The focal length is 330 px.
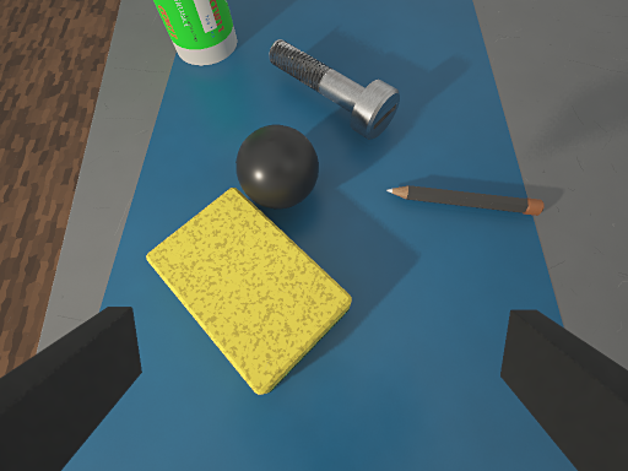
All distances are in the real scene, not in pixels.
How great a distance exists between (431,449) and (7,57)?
7.985 ft

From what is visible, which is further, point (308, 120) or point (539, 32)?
point (539, 32)

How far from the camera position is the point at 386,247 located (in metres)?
0.210

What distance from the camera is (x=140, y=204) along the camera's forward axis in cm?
23.2

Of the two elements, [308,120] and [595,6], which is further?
[595,6]

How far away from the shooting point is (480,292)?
0.643ft

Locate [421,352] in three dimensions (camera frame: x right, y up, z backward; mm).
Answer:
(60, -66, -183)

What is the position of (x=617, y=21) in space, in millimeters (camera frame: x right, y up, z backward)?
(271, 191, -290)

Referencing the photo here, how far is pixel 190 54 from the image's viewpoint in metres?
0.280

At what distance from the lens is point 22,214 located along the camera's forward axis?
126.9cm

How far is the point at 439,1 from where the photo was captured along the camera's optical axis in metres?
0.312

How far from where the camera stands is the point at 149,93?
0.910 feet

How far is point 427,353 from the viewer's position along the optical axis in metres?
0.183

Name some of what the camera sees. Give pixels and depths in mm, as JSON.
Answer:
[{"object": "bolt", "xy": [341, 90], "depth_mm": 233}, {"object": "ball", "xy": [277, 167], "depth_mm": 182}, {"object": "sponge", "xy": [250, 288], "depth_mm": 177}, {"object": "pencil", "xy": [470, 199], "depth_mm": 211}]

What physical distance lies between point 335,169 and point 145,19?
259mm

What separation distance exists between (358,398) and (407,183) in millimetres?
142

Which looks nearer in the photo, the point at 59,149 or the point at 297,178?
the point at 297,178

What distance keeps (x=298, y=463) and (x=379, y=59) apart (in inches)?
11.79
